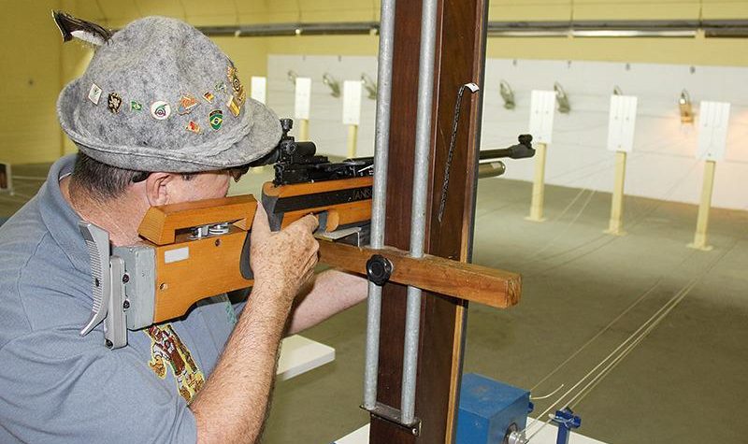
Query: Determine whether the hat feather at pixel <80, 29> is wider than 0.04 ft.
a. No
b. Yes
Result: b
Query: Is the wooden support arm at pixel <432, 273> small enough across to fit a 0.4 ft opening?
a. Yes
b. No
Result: a
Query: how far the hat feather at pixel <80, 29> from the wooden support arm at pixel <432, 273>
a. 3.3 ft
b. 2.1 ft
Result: b
